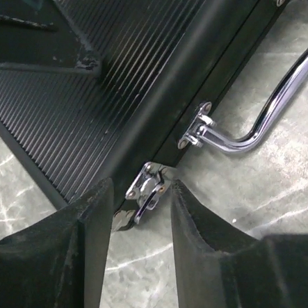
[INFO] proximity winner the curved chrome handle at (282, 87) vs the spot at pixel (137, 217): The curved chrome handle at (282, 87)
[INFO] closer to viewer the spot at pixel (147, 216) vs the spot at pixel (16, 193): The spot at pixel (147, 216)
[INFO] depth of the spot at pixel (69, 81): 0.209m
